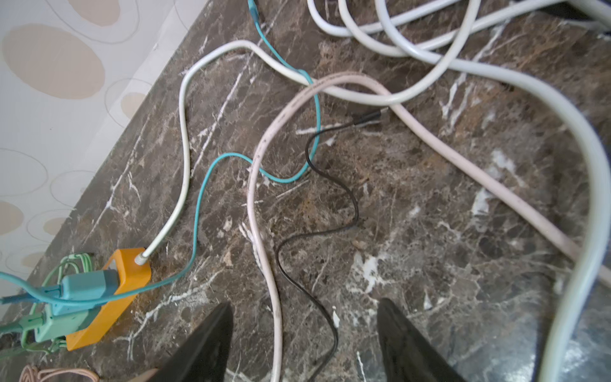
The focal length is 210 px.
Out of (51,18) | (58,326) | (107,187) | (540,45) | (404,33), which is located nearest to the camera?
(540,45)

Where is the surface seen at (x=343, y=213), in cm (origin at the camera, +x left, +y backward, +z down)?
(-3.4, -18.7, 2.1)

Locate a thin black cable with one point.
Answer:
(336, 181)

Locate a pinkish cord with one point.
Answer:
[256,238]

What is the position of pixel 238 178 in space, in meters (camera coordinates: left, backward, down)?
(0.079, -0.251, -0.011)

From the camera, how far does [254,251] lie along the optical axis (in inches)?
8.76

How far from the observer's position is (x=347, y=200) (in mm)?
187

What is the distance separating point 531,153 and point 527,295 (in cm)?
8.3

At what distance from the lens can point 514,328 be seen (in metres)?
0.128

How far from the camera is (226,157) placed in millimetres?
266

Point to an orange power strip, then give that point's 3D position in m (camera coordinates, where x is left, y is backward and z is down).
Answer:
[126, 280], at (0.223, -0.266, 0.108)

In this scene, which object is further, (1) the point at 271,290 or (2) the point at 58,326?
(2) the point at 58,326

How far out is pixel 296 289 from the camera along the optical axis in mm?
195

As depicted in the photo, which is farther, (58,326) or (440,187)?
(58,326)

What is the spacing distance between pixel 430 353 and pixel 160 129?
41.3 centimetres

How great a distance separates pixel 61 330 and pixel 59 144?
0.326 m

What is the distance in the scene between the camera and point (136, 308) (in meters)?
0.292

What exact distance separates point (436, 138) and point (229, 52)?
11.32 inches

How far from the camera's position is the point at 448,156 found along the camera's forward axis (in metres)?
0.154

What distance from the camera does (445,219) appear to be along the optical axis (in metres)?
0.153
